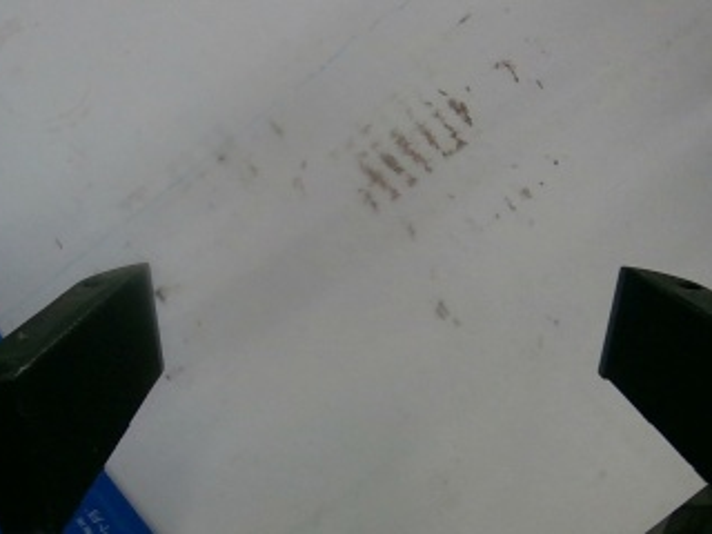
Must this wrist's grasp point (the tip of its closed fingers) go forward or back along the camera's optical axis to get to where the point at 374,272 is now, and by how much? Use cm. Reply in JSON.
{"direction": "forward", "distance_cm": 13.7}

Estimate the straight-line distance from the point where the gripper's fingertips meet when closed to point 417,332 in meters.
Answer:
0.14

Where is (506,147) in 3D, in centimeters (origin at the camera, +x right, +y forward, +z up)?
(7.8, 25.6, 6.2)

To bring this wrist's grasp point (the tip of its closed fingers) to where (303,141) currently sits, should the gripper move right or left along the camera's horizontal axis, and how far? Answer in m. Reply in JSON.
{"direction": "left", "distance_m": 0.031}

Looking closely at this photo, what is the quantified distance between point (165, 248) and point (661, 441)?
28.2 cm

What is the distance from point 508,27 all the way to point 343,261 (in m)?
0.15

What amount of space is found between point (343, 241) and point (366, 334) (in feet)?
0.16

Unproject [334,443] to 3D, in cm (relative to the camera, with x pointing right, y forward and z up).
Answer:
(-1.1, 25.1, -9.2)

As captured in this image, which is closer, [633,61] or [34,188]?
[34,188]

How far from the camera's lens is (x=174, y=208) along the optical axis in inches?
9.55

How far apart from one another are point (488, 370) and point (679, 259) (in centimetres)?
11.9

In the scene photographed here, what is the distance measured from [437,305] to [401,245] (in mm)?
36

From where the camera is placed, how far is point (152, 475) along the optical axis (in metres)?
0.24

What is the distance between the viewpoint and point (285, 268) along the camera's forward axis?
9.74 inches

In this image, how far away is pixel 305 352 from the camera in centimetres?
24.9

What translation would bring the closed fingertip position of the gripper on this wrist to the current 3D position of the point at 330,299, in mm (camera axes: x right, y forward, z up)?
(-17, 136, -9)

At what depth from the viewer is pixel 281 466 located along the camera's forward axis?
0.25 metres

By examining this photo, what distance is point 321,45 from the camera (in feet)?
0.81

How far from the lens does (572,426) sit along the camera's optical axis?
0.26 metres

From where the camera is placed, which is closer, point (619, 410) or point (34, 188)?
point (34, 188)

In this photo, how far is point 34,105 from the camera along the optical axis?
0.24 m

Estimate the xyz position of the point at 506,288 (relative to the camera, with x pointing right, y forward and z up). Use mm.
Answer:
(78, 257, -11)

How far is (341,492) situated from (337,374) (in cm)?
6.2

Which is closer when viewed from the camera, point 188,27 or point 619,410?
point 188,27

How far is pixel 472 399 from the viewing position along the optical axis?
256mm
